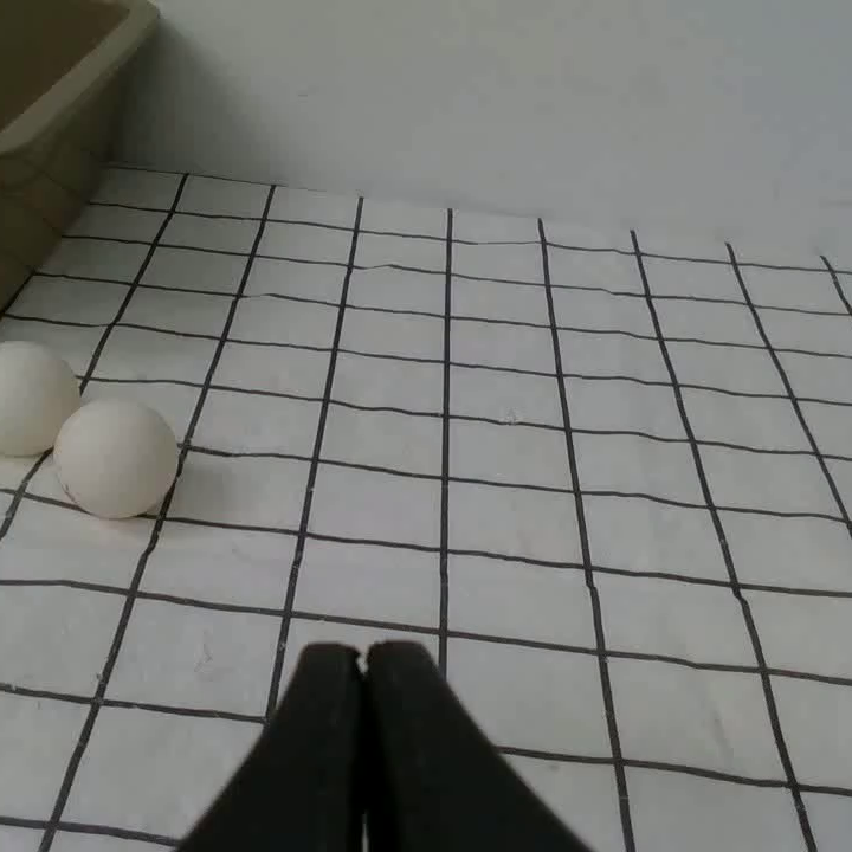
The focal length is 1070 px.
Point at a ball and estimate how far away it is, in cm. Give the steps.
Location: (115, 445)
Opposite edges: (60, 431), (169, 486)
Span in the image = √((169 - 60)² + (486 - 431)²) = 122 px
Real span ≈ 3.9 cm
Distance = focal length × real span / span in the image = 1070 × 3.9 / 122 = 34.2 cm
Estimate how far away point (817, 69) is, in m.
0.515
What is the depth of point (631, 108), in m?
0.539
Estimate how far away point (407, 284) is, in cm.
51.1
